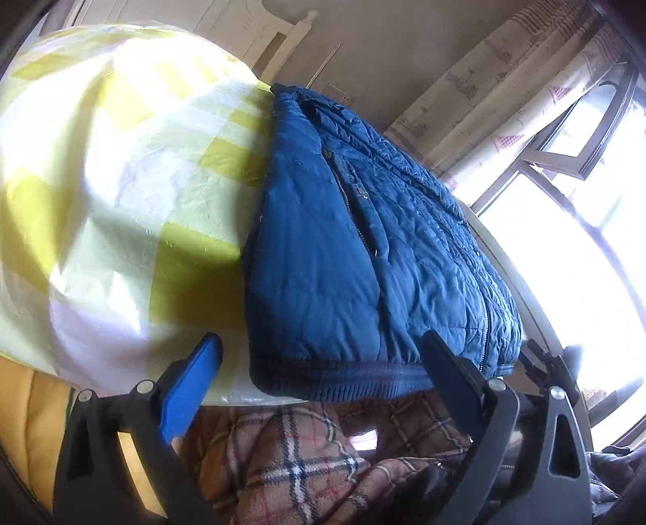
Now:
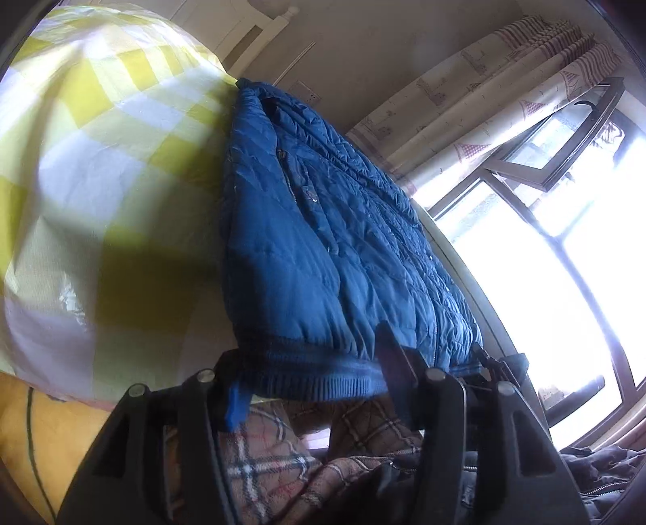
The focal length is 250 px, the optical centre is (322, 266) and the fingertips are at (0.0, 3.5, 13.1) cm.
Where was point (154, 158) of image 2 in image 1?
[203, 160]
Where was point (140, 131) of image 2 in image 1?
[185, 136]
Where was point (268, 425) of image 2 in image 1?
[319, 426]
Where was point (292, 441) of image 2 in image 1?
[342, 442]
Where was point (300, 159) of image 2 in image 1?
[346, 159]
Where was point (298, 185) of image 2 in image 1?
[348, 183]
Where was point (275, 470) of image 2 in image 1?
[324, 471]
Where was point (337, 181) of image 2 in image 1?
[384, 179]
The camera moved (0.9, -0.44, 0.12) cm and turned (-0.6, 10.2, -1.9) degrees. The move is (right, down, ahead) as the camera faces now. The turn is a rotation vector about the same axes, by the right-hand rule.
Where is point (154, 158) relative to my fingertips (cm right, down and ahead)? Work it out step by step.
Match in image 1: (203, 160)
Lens distortion: too large to triangulate
Estimated depth ≈ 12.2 cm
Right of the camera ≈ -10.8 cm
Down from the camera ≈ -6.9 cm
From the fingertips = (right, down, depth) − fingertips = (-10.8, -6.9, 12.2) − (0.0, 3.5, 13.1) = (-10.8, -10.4, -0.9) cm
Between the fingers? no
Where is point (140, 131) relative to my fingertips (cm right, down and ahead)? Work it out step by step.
Match in image 1: (185, 136)
Lens distortion: too large to triangulate
Estimated depth ≈ 12.0 cm
Right of the camera ≈ -12.7 cm
Down from the camera ≈ -9.4 cm
From the fingertips = (right, down, depth) − fingertips = (-12.7, -9.4, 12.0) − (0.0, 3.5, 13.1) = (-12.7, -12.9, -1.1) cm
Between the fingers? no
